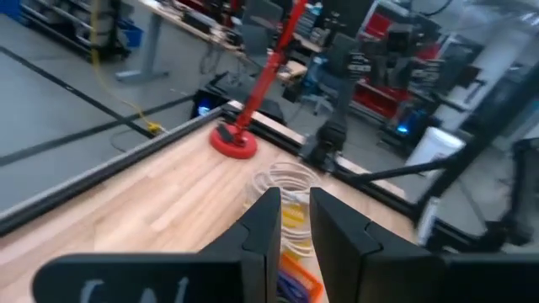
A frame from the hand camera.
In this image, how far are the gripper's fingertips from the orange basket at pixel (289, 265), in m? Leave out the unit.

0.414

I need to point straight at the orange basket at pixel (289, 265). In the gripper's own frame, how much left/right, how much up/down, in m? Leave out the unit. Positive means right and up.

0.020, -0.295

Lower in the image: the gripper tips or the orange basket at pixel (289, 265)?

the orange basket at pixel (289, 265)

